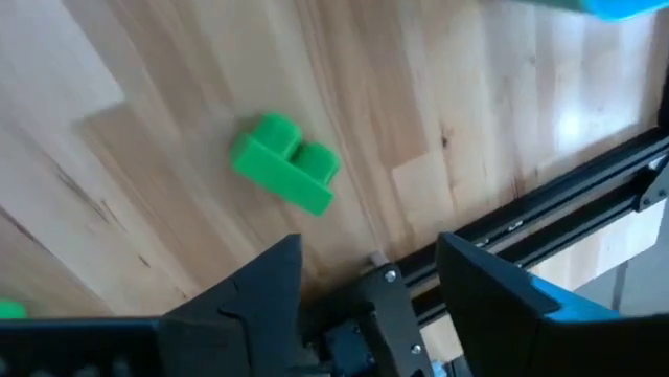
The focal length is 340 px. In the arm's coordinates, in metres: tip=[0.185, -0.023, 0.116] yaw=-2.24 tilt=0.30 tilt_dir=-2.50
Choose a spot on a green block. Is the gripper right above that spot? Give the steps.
Green block: at (286, 163)
Going straight down, the gripper lands at: (299, 137)
Offset right in the picture ≈ -0.013 m
Offset up in the picture ≈ -0.006 m
Picture right, in the arm's axes = (cos(yaw), sin(yaw)) = (cos(-2.24), sin(-2.24)) = (-0.620, -0.784)
Picture up, in the arm's axes = (-sin(yaw), cos(yaw)) = (0.784, -0.620)
Move = offset right × picture right + offset up × picture up = -0.013 × (-0.620, -0.784) + (-0.006) × (0.784, -0.620) = (0.003, 0.014) m
New position = tip + move = (0.185, -0.023) + (0.003, 0.014) = (0.188, -0.009) m
Distance to move = √(0.003² + 0.014²) = 0.014 m
Lined up (within 0.02 m)? 0.014 < 0.02, so yes
